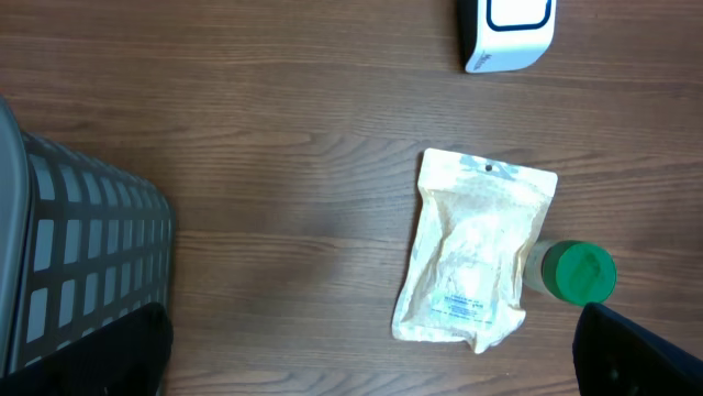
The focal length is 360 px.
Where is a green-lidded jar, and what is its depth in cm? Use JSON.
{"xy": [569, 265], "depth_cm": 36.0}
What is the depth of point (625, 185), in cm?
45.6
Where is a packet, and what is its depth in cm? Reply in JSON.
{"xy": [487, 197], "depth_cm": 41.9}
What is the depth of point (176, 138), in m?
0.421
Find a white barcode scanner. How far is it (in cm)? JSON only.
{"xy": [506, 26], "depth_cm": 38.4}
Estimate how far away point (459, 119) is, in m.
0.444
